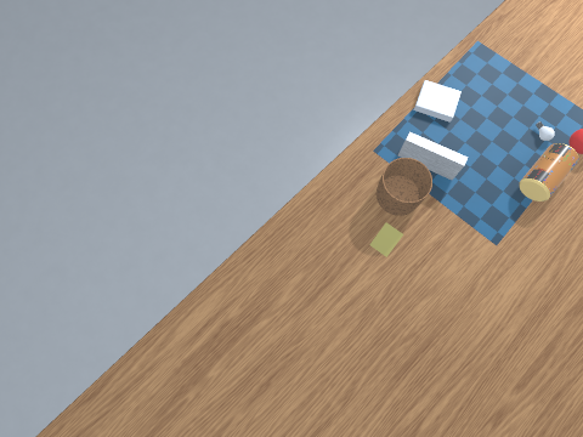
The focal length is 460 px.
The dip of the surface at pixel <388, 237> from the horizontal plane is 29°.
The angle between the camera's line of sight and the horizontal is 70°.
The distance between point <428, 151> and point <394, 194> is 11.6 centimetres.
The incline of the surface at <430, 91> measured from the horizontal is 0°.
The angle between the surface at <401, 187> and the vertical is 90°.
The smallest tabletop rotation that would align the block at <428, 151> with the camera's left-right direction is 27°.
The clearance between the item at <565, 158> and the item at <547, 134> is 2.6 centimetres.
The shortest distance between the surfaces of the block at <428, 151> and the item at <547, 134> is 21.5 centimetres.
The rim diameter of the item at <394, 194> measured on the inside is 9.6 centimetres.
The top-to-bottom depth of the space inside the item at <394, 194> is 7.8 centimetres.
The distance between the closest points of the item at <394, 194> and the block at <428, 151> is 3.9 centimetres.
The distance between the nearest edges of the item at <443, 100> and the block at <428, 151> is 10.6 centimetres.
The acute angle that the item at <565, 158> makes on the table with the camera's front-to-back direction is 40°.
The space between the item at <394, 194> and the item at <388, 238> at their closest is 3.2 centimetres.
